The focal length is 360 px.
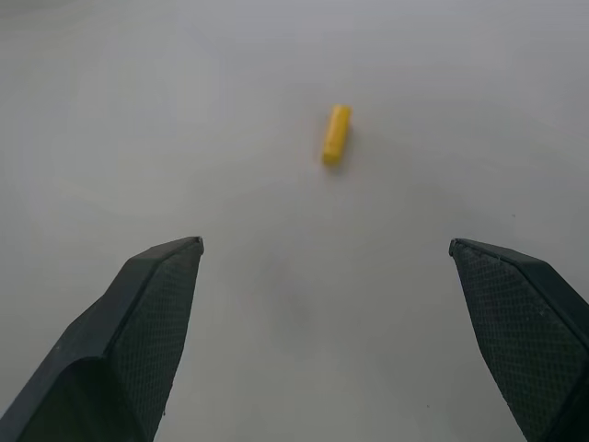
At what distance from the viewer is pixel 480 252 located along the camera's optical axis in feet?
0.287

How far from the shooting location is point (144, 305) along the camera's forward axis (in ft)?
0.215

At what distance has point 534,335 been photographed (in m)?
0.067

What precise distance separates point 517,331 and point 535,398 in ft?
0.039

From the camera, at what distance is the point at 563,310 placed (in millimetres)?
63

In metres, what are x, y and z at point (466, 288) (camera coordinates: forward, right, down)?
(0.094, 0.045, 0.017)

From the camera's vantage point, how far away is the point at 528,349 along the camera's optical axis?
68mm

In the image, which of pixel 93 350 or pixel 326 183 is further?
pixel 326 183

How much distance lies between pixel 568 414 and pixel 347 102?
0.174m

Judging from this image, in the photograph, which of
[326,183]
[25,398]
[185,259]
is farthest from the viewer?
[326,183]

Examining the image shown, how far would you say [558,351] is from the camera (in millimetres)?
61

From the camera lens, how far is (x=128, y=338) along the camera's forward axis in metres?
0.060

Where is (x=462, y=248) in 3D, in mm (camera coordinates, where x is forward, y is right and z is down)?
(97, 45, 7)

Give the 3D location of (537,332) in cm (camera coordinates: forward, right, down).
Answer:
(6.6, 4.5, 2.1)

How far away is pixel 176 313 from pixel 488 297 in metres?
0.071

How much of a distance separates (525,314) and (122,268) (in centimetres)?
7.9

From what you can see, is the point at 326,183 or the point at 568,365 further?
the point at 326,183

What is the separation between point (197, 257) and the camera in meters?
0.099

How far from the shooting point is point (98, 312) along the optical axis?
6.1 cm

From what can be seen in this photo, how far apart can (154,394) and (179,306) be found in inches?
0.78

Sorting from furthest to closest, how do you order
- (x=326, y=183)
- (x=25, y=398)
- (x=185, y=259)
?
(x=326, y=183)
(x=185, y=259)
(x=25, y=398)

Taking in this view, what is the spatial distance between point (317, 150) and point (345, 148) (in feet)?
0.049
